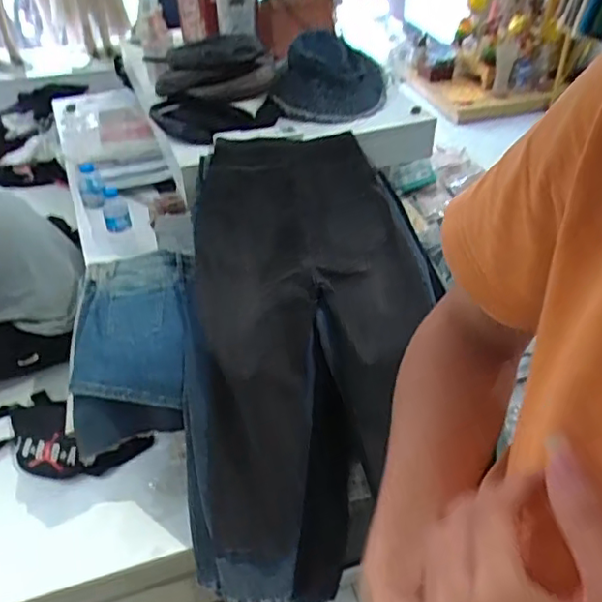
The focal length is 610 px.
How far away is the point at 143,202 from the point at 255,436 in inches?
29.60

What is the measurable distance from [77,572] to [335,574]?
1.773 ft

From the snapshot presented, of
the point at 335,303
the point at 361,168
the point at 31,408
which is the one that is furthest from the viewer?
the point at 31,408

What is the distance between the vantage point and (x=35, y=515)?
1.286 meters

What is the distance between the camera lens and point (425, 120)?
1327 millimetres

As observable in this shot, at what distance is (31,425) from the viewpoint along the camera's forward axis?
57.00 inches

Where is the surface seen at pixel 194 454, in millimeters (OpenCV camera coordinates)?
(-208, 298, 1188)

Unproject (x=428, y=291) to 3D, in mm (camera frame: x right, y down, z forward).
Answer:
(276, -20, 1325)

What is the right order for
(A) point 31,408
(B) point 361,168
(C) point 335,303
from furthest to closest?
(A) point 31,408 → (B) point 361,168 → (C) point 335,303

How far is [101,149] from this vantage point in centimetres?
163.6

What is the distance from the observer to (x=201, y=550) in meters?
1.207

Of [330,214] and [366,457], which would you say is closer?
[330,214]

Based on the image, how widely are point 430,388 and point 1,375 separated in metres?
1.365

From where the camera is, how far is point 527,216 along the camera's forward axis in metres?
0.342

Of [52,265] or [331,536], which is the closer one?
[331,536]

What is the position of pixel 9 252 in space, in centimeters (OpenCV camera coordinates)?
(-67.0, -11.2, 140.5)

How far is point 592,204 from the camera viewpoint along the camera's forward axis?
11.47 inches

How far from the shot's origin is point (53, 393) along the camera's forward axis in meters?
1.555

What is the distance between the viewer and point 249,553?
3.859 feet

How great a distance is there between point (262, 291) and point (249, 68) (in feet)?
1.568

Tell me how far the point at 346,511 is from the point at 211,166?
78.6 cm

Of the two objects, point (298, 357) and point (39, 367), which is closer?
point (298, 357)

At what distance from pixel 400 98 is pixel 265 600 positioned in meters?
1.115
